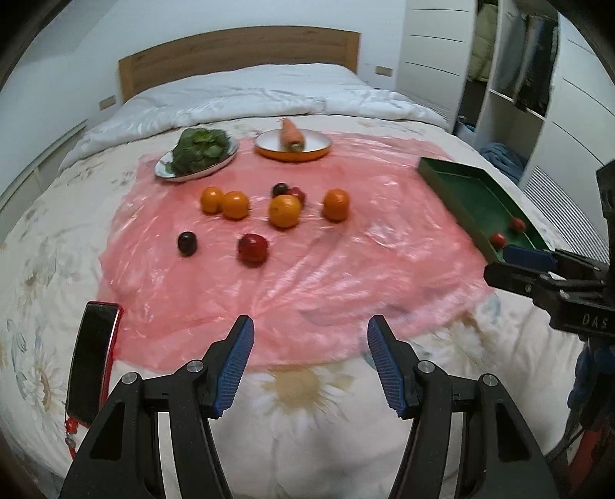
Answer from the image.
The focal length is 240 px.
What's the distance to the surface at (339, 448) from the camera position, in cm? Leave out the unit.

14.5

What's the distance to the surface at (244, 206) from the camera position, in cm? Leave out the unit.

30.9

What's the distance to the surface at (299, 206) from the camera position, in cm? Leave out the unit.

30.4

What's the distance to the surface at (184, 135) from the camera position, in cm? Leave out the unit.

36.3

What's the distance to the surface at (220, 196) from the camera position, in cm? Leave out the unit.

31.4

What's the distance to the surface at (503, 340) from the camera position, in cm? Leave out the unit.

20.7

